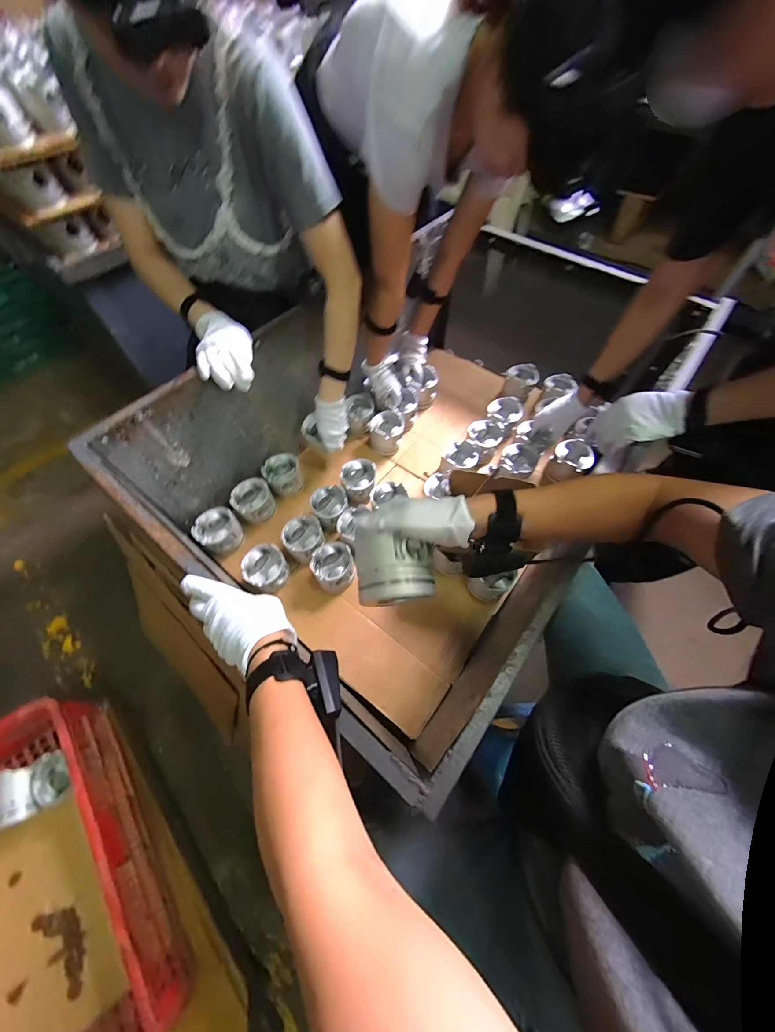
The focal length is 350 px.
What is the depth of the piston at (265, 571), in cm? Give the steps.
Edge pixels: (265, 543), (265, 593)
Real size ≈ 11.6 cm
Size in pixels = 593 − 543 = 50 px
Depth = focal length × real size / size in pixels = 350 × 11.6 / 50 = 81.2 cm
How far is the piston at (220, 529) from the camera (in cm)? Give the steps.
Edge pixels: (203, 512), (231, 553)
Real size ≈ 12.0 cm
Size in pixels = √((231 − 203)² + (553 − 512)²) = 50 px
Depth = focal length × real size / size in pixels = 350 × 12.0 / 50 = 84.0 cm
